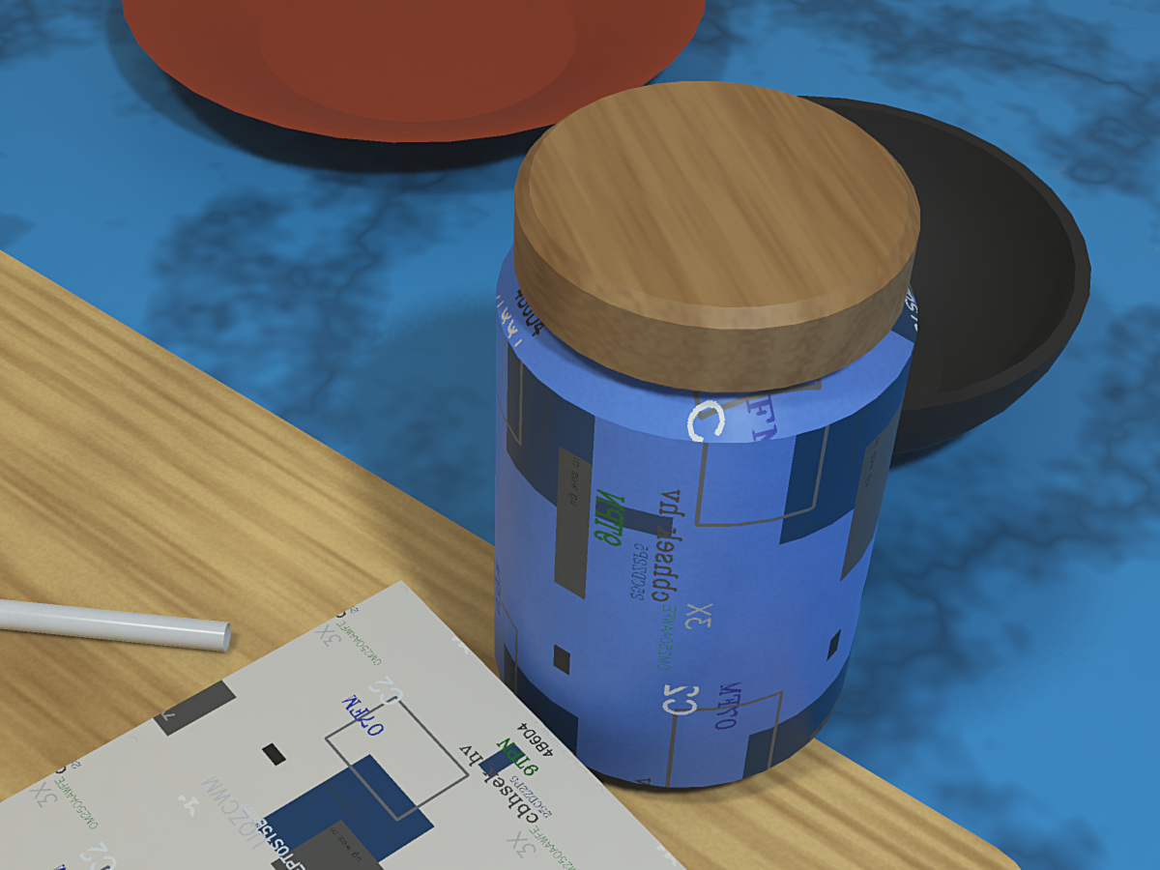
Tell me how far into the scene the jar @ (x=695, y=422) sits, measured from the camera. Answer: Approximately 25.5 cm.
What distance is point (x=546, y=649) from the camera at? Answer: Approximately 29.9 cm.
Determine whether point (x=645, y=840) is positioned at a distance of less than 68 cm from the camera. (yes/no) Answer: Yes.
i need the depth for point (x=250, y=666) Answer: Approximately 31.0 cm.
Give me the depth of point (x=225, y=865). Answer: Approximately 28.2 cm.
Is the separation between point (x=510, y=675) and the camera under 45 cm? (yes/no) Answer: Yes.
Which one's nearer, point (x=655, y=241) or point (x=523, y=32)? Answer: Point (x=655, y=241).
